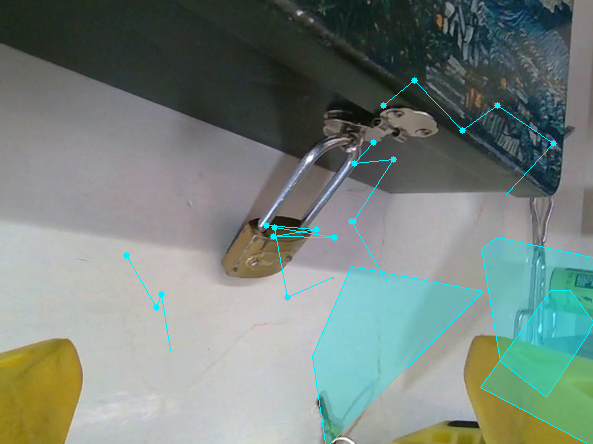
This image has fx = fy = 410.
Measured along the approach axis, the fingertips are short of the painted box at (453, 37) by 6.6 cm.
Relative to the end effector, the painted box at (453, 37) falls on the right.
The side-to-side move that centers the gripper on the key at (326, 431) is 3.0 cm right.
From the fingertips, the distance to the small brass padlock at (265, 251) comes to 7.0 cm.
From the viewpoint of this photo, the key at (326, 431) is 21.6 cm away.
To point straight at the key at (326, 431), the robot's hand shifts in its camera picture down.
